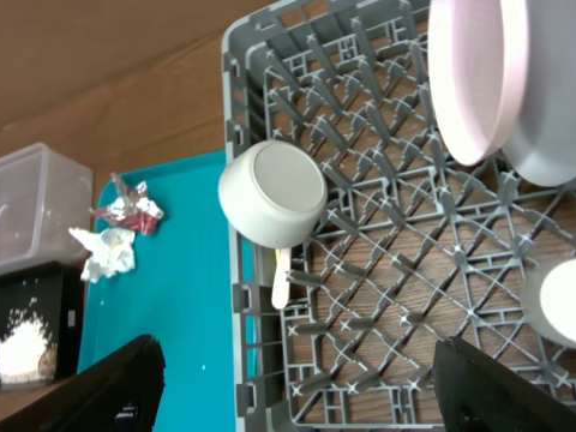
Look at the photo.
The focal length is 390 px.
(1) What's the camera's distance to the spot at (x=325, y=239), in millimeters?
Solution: Roughly 462 millimeters
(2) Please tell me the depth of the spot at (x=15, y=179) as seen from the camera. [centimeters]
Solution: Roughly 73 centimeters
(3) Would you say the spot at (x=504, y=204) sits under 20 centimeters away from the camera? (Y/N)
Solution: N
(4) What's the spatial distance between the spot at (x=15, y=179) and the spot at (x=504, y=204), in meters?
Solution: Roughly 0.80 meters
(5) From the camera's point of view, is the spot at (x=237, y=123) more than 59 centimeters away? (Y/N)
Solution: N
